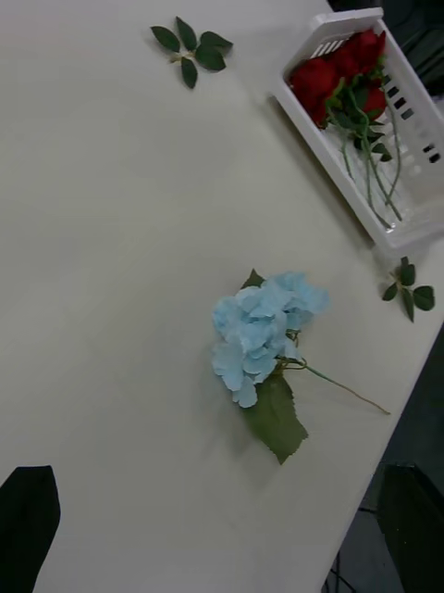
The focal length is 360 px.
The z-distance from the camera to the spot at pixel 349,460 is 45.0 cm.
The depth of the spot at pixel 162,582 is 30.2 cm.
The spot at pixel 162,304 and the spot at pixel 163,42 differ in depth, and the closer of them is the spot at pixel 162,304.
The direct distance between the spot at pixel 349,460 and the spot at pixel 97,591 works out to 31.0 cm.
